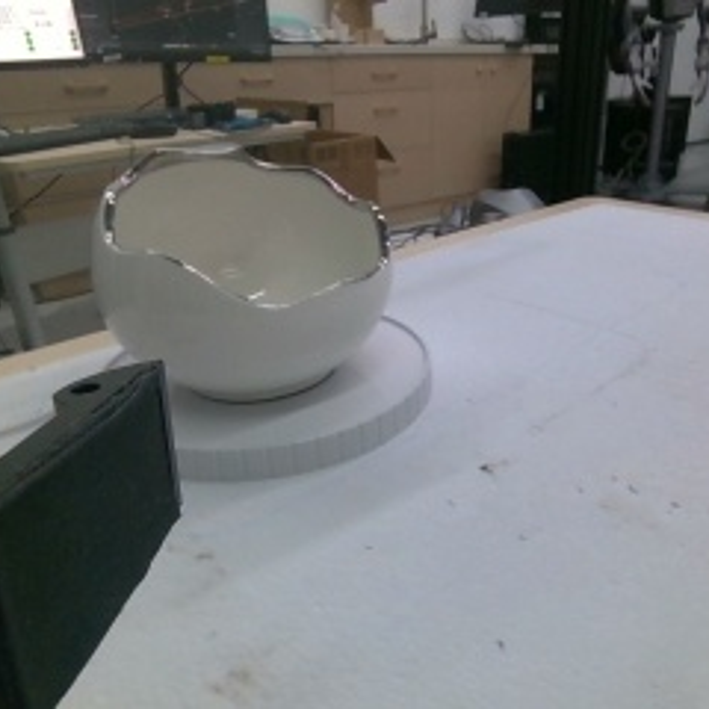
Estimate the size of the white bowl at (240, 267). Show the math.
Physical size ~ 12.1 cm
Edges: (94, 236), (379, 316)
Apparent size = sqrt((379 - 94)**2 + (316 - 236)**2) = 296 px
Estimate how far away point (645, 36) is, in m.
3.206
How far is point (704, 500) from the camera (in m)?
0.247
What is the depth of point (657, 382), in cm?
33.6
